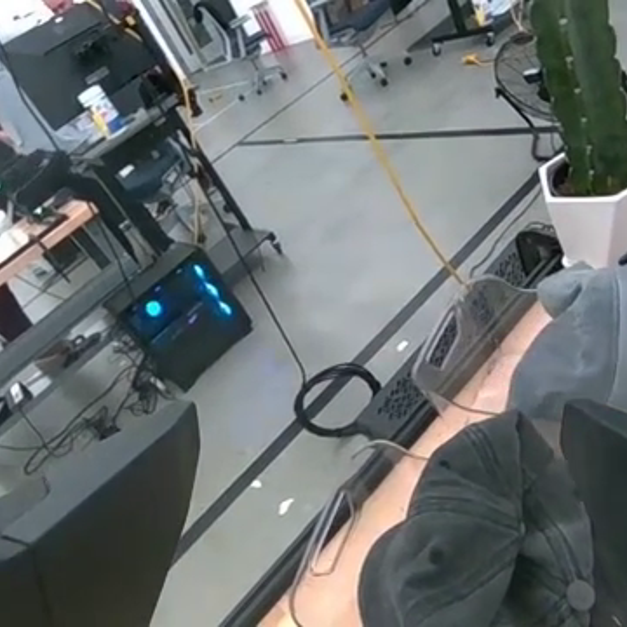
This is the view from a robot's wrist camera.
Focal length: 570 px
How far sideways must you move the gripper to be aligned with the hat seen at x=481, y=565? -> 9.1cm to the right
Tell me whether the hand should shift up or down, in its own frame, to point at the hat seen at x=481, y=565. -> down
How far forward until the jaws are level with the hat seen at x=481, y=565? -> 18.7cm
